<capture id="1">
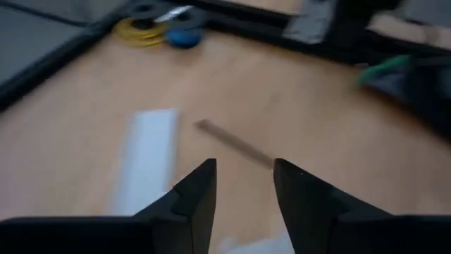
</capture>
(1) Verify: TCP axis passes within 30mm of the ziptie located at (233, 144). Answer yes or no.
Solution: No.
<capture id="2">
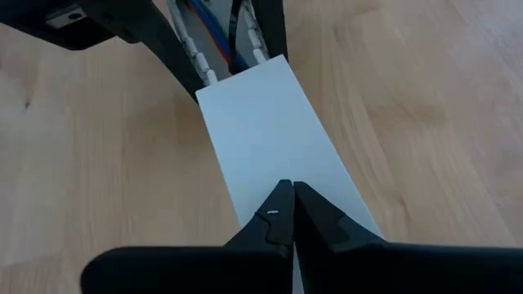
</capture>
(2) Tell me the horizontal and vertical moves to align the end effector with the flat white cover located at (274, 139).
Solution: Left: 7mm; up: 21mm.
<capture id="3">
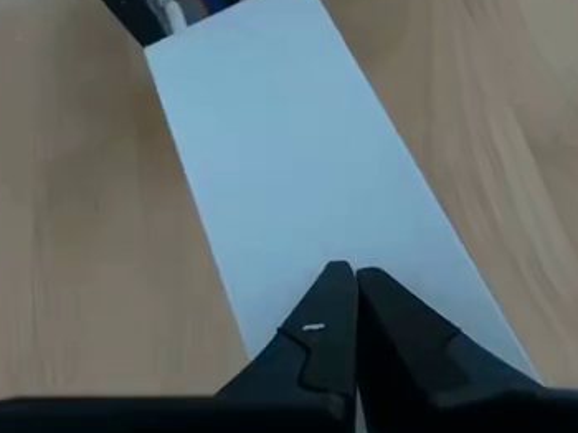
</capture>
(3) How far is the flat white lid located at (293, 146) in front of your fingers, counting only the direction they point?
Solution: 19mm.
